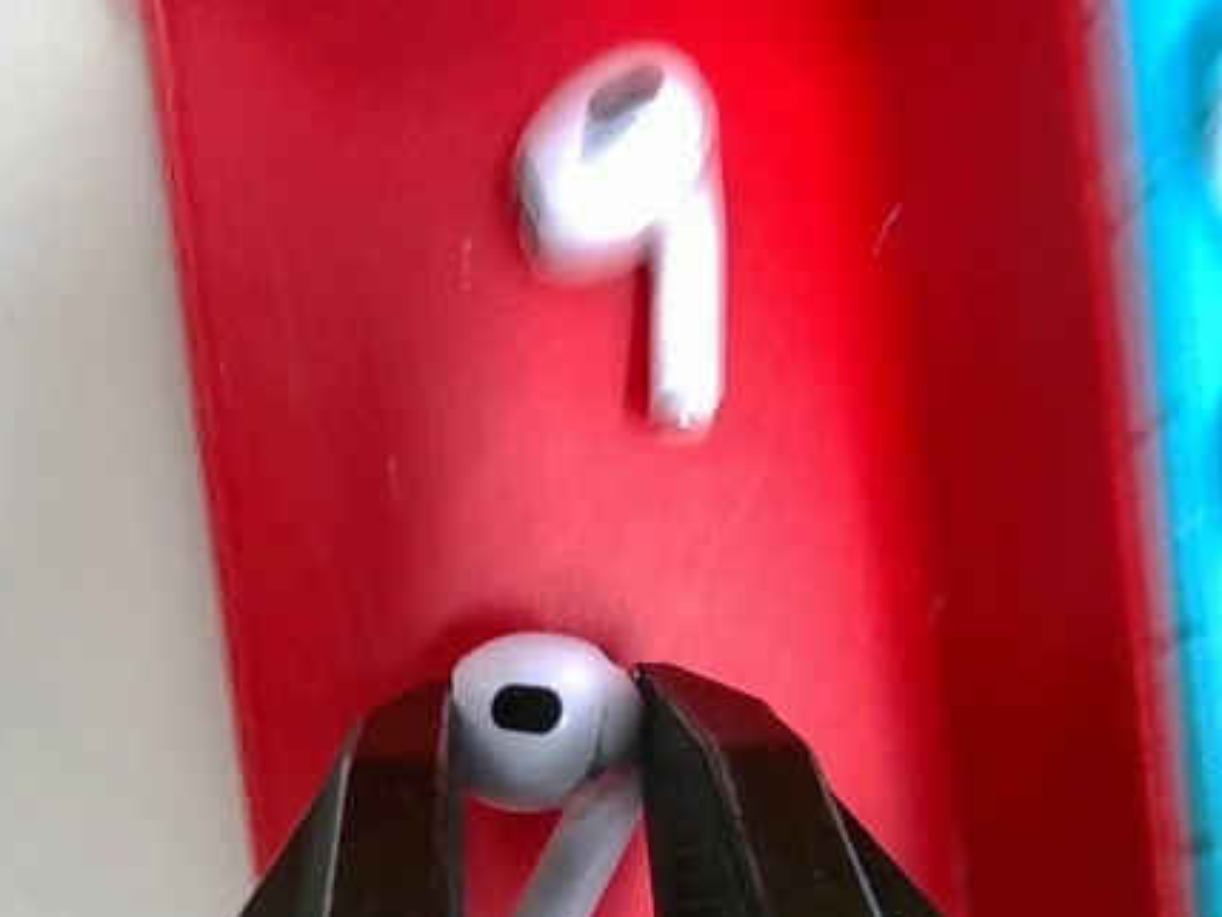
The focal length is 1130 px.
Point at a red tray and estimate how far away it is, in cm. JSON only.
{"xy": [897, 547], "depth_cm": 11.8}
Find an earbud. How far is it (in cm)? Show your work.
Pixel: (618, 169)
Opposite edges: (533, 247), (721, 234)
Size in the image = √((721 - 533)² + (247 - 234)²) = 188 px
Real size ≈ 1.9 cm
Distance = focal length · real size / size in the image = 1130 · 1.9 / 188 = 11.4 cm
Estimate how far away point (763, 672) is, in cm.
11.8
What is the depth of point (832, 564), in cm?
11.8
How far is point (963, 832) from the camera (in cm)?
11.8
